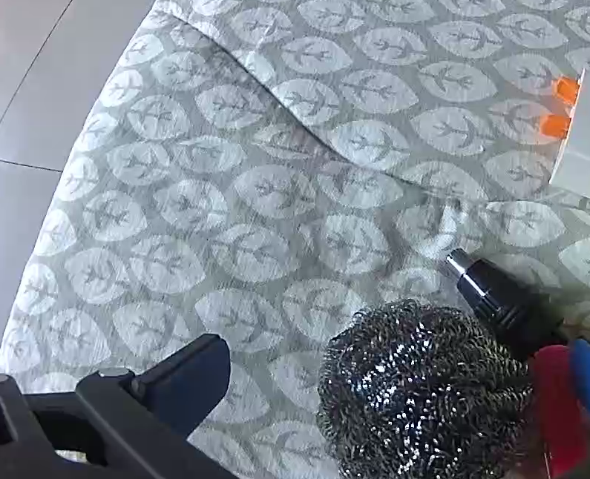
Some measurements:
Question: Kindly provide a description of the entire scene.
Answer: A grey and white cloth with a leaf pattern covers most of the view, with a pale tiled surface visible at the upper left. A shiny ball of coiled metal wire rests on the cloth beside a black object with a silver tip and a partly visible red and blue object. A white object with two orange protrusions appears at the right edge, and part of a dark gripper is visible at the lower left.

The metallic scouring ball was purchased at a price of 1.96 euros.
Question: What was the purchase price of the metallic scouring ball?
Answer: The purchase price was 1.96 euros.

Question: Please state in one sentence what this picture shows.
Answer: The picture shows a metallic scouring ball and several other objects on a leaf-patterned cloth, with part of a dark gripper visible at the lower left.

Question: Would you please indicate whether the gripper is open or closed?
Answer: The gripper appears to be open.

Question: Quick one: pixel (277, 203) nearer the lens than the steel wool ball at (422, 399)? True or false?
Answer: false

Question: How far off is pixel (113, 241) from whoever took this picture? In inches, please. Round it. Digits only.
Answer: 7

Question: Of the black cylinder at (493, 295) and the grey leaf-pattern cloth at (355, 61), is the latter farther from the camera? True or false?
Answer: true

